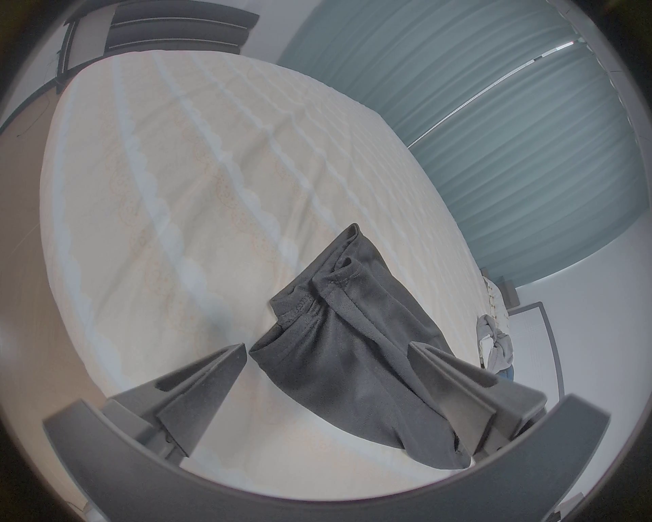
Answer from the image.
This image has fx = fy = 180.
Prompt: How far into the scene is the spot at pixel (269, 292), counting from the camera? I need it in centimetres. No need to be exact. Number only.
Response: 13

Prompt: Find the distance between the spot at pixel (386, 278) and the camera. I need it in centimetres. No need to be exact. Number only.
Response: 21

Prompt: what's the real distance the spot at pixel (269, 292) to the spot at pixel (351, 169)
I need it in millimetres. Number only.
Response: 261

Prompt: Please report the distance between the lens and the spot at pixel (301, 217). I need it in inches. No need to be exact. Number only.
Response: 7

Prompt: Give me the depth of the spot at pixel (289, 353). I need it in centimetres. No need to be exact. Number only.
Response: 11

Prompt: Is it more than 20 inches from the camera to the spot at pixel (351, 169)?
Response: No.

